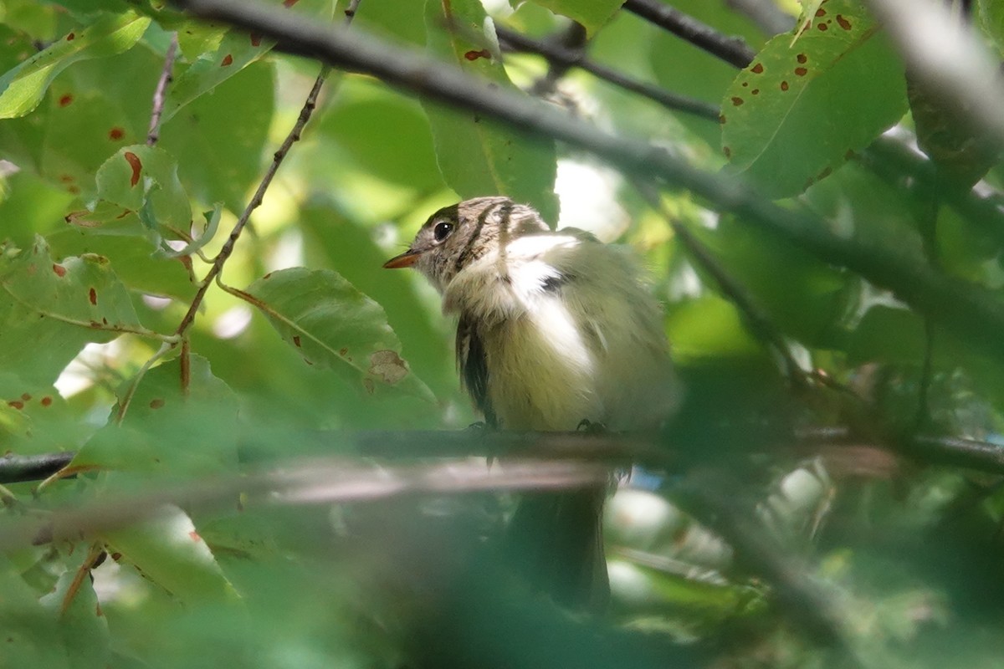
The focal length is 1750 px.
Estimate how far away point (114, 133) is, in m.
0.428
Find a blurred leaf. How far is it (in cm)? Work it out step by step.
Position in the image: (335, 328)
Edge pixels: (265, 276), (432, 398)
Apparent size = sqrt((432 - 265)^2 + (398 - 276)^2) = 207 px
Actual size ≈ 4.0 cm
Distance from the camera = focal length * actual size / apparent size = 1750 * 4.0 / 207 = 33.8 cm
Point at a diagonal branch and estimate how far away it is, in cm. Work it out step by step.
Position in the image: (606, 74)
Edge pixels: (495, 30), (716, 116)
Apparent size = sqrt((716 - 495)^2 + (116 - 30)^2) = 237 px
Actual size ≈ 6.4 cm
Distance from the camera = focal length * actual size / apparent size = 1750 * 6.4 / 237 = 47.3 cm
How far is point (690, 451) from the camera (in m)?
0.227
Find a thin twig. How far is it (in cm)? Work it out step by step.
Position in the image: (252, 204)
Edge pixels: (177, 334), (328, 69)
Apparent size = sqrt((328 - 177)^2 + (334 - 69)^2) = 305 px
Actual size ≈ 5.9 cm
Distance from the camera = focal length * actual size / apparent size = 1750 * 5.9 / 305 = 33.9 cm
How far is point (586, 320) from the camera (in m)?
0.447
